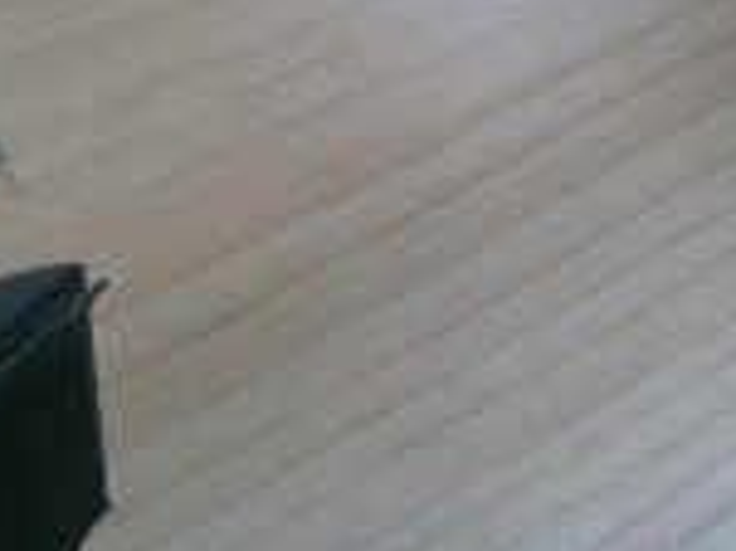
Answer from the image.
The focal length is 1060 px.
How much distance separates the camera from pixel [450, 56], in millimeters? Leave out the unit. 187
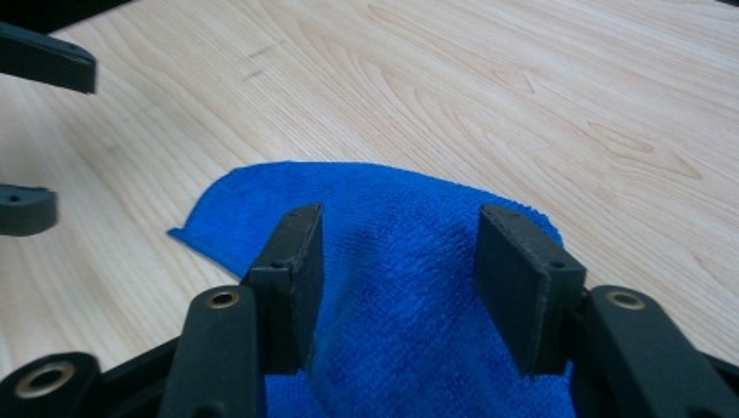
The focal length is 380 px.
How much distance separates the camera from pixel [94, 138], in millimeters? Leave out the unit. 234
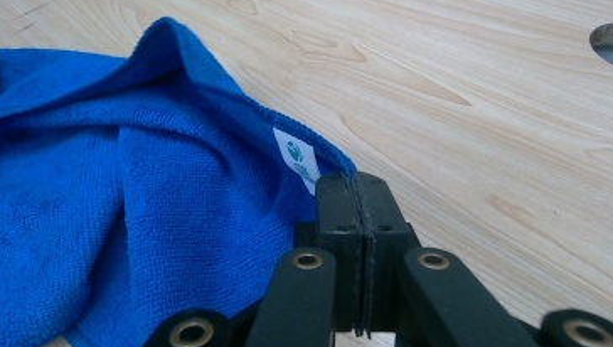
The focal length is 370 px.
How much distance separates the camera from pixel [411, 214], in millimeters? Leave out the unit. 175
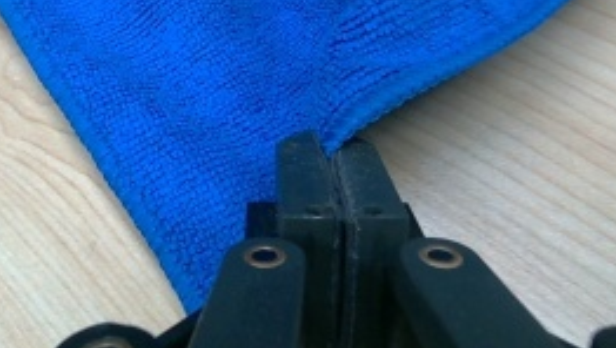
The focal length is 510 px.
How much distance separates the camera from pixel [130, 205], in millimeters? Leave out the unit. 113
